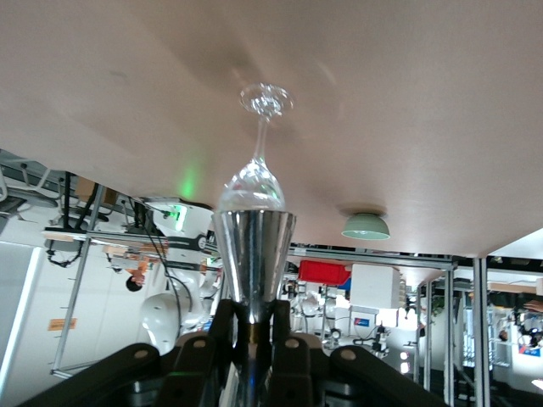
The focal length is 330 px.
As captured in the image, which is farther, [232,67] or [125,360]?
[232,67]

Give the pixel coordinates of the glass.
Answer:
(255, 175)

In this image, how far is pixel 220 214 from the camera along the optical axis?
0.474ft

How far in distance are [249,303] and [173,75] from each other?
1.092ft

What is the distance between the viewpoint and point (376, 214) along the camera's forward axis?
921 millimetres

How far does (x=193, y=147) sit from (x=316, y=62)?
0.328 m

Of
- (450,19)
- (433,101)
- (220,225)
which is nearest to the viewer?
(220,225)

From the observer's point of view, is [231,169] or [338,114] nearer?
[338,114]

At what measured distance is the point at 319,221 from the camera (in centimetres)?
110.1

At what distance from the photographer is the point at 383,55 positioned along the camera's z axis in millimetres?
314

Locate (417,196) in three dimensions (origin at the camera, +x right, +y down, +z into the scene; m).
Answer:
(0.314, -0.024, 0.721)

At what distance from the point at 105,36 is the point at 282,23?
18.5cm

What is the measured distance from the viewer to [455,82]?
33.9 centimetres

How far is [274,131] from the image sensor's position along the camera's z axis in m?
0.495

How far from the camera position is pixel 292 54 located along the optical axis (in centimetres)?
32.8

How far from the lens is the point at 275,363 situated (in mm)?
103

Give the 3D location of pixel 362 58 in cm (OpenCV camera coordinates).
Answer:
(8.7, -14.6, 32.0)

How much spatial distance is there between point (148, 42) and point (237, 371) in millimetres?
328
